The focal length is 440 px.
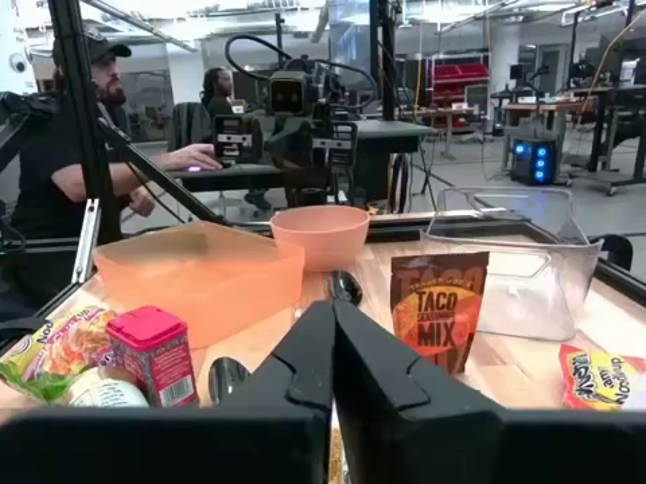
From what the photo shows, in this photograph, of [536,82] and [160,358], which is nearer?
[160,358]

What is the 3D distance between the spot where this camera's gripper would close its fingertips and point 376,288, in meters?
0.491

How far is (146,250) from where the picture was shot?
665 mm

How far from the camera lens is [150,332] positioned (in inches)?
13.13

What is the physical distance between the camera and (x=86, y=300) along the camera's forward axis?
0.580m

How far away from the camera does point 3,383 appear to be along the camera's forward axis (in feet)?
1.325

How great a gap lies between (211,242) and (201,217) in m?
0.077

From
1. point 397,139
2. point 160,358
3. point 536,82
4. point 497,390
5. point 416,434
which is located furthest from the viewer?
point 536,82

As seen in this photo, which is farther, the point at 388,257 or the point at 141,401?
the point at 388,257

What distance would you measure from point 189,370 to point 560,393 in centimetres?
31.4

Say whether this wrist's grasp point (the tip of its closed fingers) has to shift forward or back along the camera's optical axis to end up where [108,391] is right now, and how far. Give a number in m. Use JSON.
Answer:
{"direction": "forward", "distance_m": 0.192}

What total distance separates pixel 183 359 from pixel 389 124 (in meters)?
1.302

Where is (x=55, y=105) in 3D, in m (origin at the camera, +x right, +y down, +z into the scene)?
(-0.530, -0.271, 0.827)

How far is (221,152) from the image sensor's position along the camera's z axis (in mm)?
575

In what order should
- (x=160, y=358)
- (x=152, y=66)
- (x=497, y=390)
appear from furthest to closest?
(x=152, y=66), (x=497, y=390), (x=160, y=358)

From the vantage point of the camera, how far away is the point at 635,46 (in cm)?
433.5

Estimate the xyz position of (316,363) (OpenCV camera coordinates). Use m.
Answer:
(-0.001, 0.020, 0.072)

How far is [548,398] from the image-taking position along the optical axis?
0.379 metres

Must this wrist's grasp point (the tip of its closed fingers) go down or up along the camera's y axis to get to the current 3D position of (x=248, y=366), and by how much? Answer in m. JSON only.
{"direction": "down", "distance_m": 0.104}

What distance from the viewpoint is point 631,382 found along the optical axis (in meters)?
0.321

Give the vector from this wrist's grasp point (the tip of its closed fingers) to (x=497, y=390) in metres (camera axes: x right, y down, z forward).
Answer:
(0.148, 0.110, 0.279)

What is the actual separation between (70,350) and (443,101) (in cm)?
486.3

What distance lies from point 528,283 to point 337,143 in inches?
10.63

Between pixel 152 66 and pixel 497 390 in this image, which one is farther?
pixel 152 66

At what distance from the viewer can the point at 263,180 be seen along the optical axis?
1.265m

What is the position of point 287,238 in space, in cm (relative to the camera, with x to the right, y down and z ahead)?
(-5.1, -0.5, 61.0)

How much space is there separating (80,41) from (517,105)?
4.772 metres
